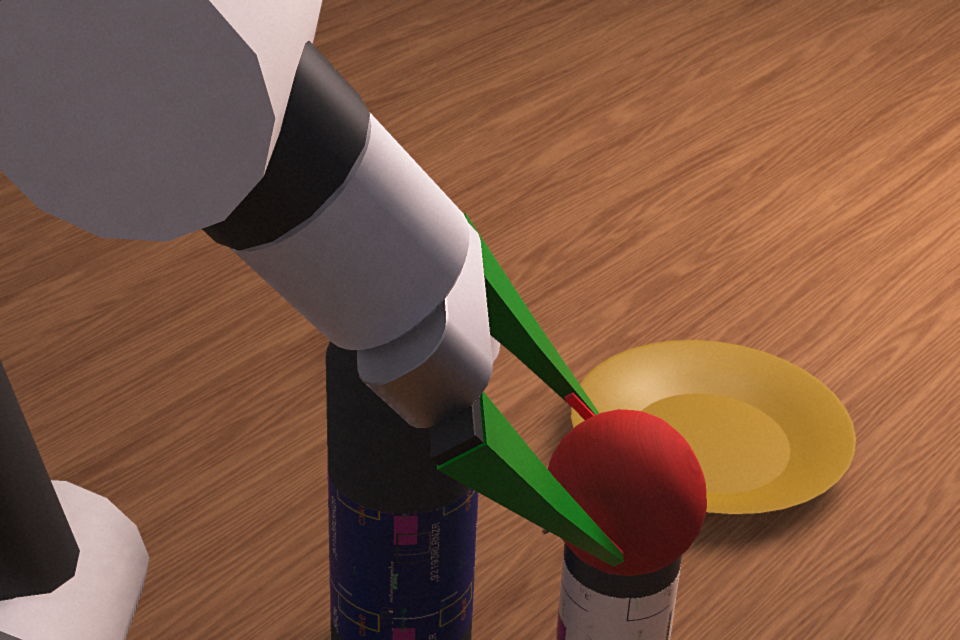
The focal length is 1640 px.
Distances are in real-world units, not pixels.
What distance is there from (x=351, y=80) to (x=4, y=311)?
517 millimetres

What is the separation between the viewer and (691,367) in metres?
1.29

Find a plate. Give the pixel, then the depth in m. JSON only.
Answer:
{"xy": [735, 418], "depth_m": 1.249}

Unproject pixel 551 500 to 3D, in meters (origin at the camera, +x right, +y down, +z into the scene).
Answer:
(0.029, 0.072, 0.657)

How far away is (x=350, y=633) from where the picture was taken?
98.1 centimetres

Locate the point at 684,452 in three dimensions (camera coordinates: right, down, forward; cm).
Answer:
(9.1, 5.9, 72.7)

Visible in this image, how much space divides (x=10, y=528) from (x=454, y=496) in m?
0.27

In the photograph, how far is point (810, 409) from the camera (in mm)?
1244

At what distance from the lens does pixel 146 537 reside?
1119 millimetres

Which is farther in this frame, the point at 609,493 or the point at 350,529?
the point at 350,529

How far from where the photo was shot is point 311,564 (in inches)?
43.42

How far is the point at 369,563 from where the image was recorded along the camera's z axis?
93.9cm

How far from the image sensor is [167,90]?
515 mm

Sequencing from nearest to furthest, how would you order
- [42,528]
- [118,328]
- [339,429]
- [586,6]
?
[42,528] < [339,429] < [118,328] < [586,6]

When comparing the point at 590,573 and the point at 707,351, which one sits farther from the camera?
the point at 707,351

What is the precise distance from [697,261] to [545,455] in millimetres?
314

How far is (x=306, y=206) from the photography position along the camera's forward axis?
1.878ft

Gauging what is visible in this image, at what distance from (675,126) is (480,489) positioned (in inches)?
42.18
